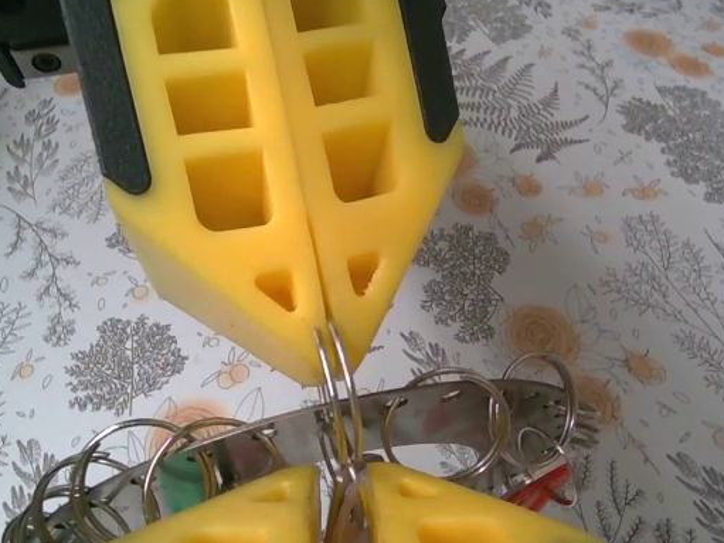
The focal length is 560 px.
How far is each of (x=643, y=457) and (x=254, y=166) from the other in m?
0.269

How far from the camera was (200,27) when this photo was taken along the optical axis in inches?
3.09

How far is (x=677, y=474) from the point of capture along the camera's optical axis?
26.8 cm

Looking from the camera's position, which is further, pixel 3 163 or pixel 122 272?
pixel 3 163

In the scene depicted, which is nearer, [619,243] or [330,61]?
[330,61]

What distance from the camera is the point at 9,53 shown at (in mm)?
110

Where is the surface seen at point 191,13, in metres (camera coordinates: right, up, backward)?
(-0.024, 0.036, -0.077)

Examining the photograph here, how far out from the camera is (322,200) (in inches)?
3.01

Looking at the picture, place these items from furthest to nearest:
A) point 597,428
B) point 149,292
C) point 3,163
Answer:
point 3,163
point 149,292
point 597,428

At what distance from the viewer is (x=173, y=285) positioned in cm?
8.2

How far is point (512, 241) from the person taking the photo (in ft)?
1.147

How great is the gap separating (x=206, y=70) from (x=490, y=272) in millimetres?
281

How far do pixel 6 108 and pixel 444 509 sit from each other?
0.468 meters

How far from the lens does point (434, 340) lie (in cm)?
30.6

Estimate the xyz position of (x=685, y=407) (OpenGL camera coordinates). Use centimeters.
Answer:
(16.6, -7.0, -28.8)

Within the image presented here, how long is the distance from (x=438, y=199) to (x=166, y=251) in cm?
3.9

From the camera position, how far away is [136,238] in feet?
0.241
